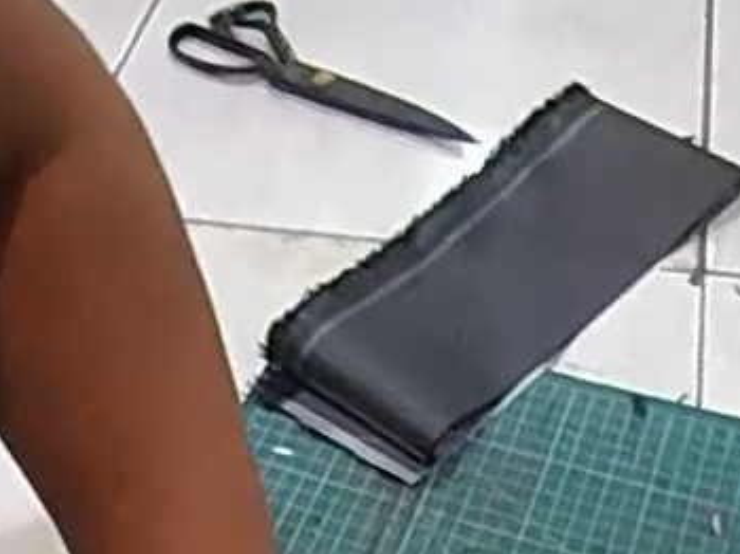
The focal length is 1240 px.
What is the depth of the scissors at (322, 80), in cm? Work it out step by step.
Edges: (169, 51), (478, 141)
Physical span across the line of sight ≈ 22.0 cm
Span in pixels = √((478 − 169)² + (141 − 51)²) = 322 px
Distance = focal length × physical span ÷ span in pixels = 1240 × 22.0 ÷ 322 = 84.7 cm
